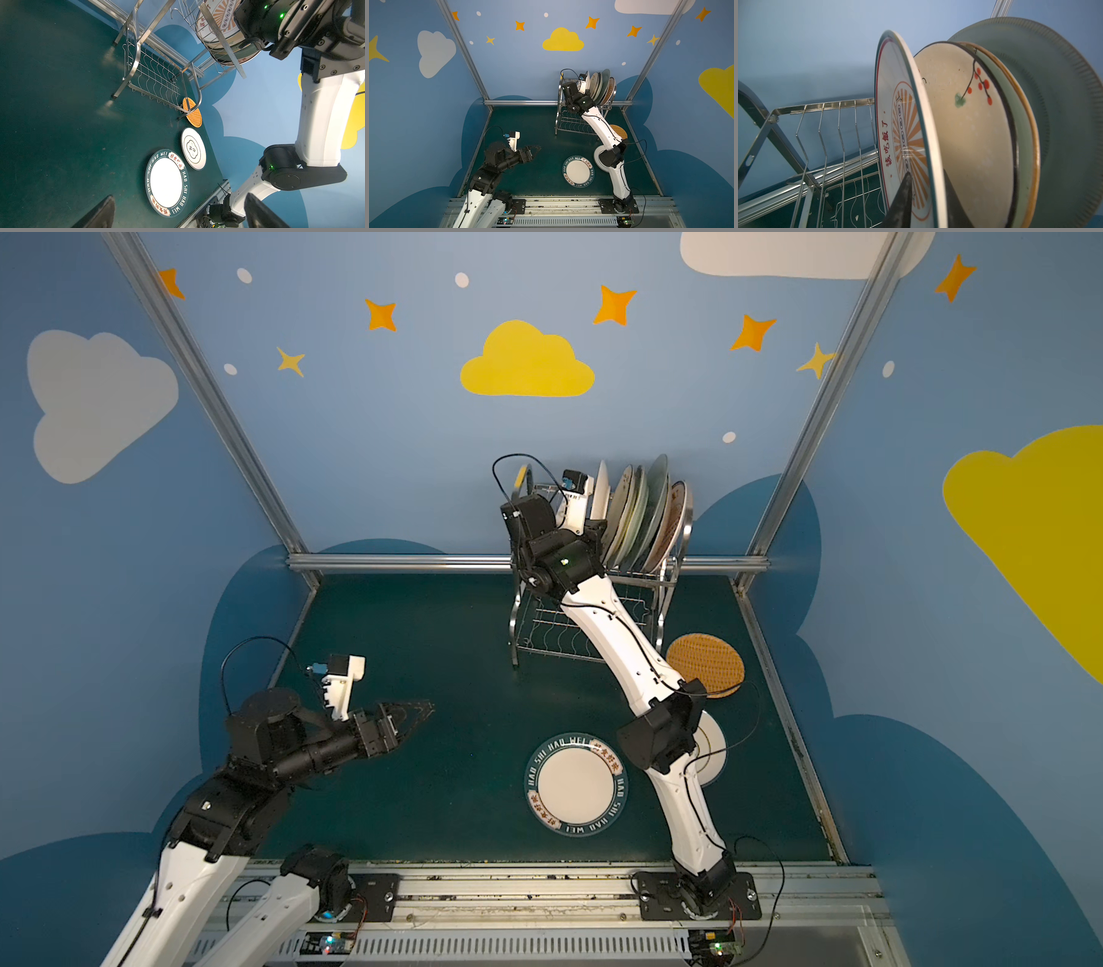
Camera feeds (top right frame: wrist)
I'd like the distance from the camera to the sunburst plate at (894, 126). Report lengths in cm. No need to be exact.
approx. 16 cm
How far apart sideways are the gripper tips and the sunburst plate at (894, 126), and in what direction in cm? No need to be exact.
left 3 cm
